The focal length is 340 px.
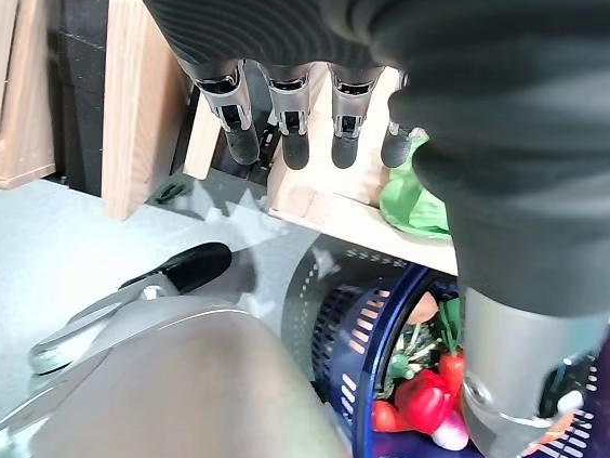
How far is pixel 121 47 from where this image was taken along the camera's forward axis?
21.6cm

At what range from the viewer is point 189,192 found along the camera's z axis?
0.659m

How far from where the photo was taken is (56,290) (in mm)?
605

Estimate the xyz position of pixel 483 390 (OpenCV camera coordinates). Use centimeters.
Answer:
(3.8, 3.4, 6.9)

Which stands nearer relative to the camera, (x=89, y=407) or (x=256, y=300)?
(x=89, y=407)

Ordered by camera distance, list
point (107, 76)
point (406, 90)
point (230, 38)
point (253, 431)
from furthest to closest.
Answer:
point (107, 76) → point (253, 431) → point (230, 38) → point (406, 90)

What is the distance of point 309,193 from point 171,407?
0.169 meters

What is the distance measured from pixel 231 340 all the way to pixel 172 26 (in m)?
0.138

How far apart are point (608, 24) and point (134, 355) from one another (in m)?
0.202

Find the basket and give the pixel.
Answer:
[349,326]

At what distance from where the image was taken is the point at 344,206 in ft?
0.944

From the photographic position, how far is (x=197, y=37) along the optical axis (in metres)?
0.078

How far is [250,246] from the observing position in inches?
26.68

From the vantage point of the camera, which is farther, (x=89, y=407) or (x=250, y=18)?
(x=89, y=407)

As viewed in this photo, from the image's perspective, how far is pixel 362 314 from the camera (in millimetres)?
452

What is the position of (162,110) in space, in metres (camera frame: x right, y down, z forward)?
(-0.119, -0.099, 0.295)

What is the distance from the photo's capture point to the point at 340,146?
0.529ft

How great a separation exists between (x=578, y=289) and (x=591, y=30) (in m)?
0.034
